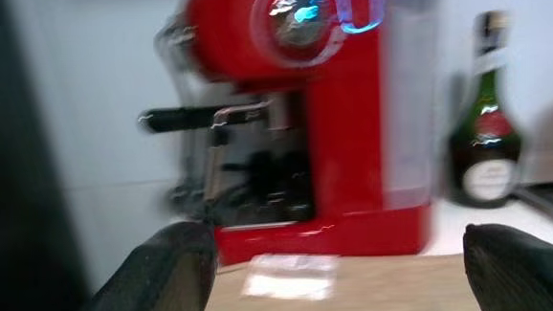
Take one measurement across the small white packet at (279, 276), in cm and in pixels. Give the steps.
Actual size ≈ 8.1 cm
Opposite edges: (248, 275), (334, 278)
Apparent size = sqrt((334 - 248)^2 + (278 - 275)^2) = 86 px
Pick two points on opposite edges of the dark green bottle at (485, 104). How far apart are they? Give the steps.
Actual size ≈ 23.4 cm
Opposite edges: (485, 13), (485, 207)
Apparent size = 207 - 13 = 194 px
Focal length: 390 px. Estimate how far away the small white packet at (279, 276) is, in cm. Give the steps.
Distance from the camera = focal length * actual size / apparent size = 390 * 8.1 / 86 = 36.7 cm
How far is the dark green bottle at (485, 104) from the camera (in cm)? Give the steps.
Distance from the camera = focal length * actual size / apparent size = 390 * 23.4 / 194 = 47.0 cm
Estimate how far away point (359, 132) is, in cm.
36.1
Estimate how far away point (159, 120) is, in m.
0.43
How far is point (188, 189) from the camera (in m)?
0.42
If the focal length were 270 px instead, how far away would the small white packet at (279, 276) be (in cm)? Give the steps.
Distance from the camera = focal length * actual size / apparent size = 270 * 8.1 / 86 = 25.4 cm
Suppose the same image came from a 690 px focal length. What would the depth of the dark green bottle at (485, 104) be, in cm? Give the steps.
Distance from the camera = focal length * actual size / apparent size = 690 * 23.4 / 194 = 83.2 cm
